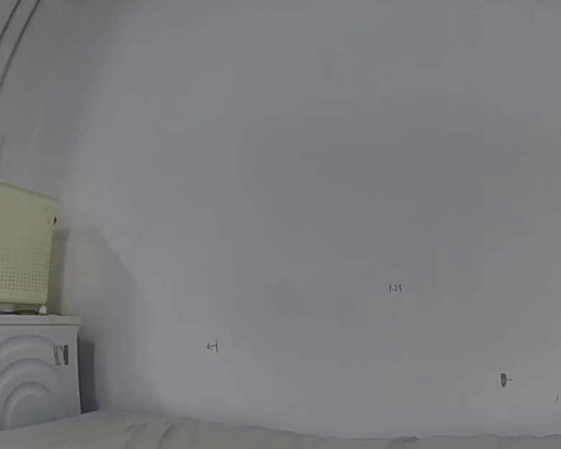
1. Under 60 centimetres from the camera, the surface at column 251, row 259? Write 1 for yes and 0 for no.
0
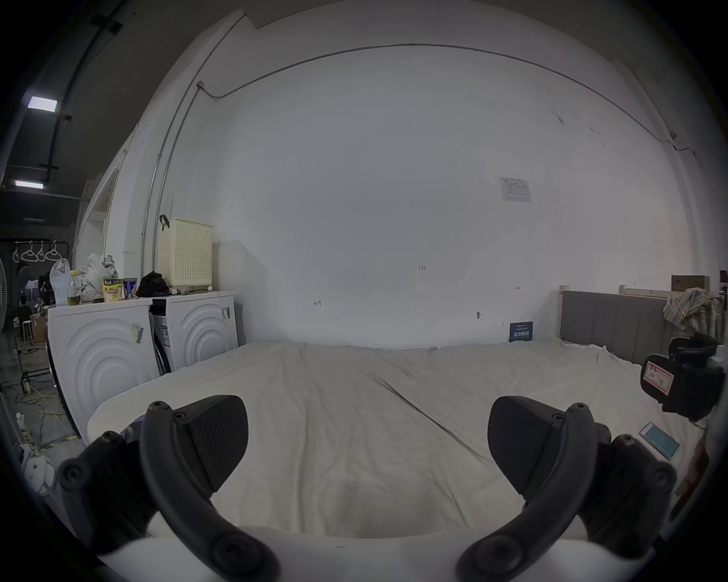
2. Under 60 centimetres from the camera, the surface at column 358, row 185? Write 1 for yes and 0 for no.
0
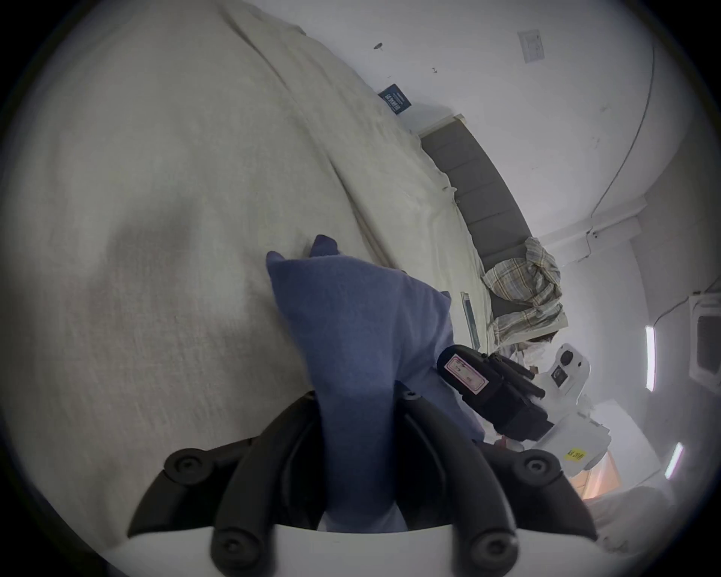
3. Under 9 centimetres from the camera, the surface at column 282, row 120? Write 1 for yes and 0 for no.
0
